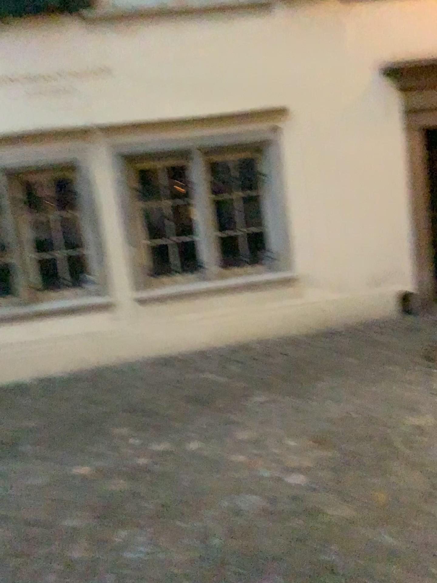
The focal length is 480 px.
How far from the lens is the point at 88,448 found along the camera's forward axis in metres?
3.02

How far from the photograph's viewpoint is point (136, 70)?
4.73 m

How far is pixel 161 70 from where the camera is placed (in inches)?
187

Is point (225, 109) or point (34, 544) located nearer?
point (34, 544)

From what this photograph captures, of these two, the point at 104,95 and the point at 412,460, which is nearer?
the point at 412,460

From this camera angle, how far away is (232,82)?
4.85m

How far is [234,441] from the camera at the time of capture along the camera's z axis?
2857 mm

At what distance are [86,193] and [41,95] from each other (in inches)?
38.8

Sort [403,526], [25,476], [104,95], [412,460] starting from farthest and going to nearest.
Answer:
[104,95] → [25,476] → [412,460] → [403,526]

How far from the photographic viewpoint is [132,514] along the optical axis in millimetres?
2314

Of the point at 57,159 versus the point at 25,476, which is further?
the point at 57,159

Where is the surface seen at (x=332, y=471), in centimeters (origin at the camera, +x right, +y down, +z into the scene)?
(58, 94, 244)

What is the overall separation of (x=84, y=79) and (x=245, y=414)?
3483 millimetres

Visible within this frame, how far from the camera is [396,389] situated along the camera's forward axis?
344 centimetres

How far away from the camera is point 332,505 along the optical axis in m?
2.11

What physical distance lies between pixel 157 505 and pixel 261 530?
575mm

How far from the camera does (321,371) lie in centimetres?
397

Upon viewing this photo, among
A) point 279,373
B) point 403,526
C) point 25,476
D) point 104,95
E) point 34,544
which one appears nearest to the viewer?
point 403,526

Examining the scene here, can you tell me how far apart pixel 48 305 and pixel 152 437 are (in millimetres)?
2338

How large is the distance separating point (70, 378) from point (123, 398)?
1.43 meters

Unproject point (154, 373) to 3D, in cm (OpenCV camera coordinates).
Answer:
(-60, 85, 463)

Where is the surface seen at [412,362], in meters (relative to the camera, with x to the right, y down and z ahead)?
(1.62, 0.64, 4.02)

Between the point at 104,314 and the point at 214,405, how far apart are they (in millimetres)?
1969
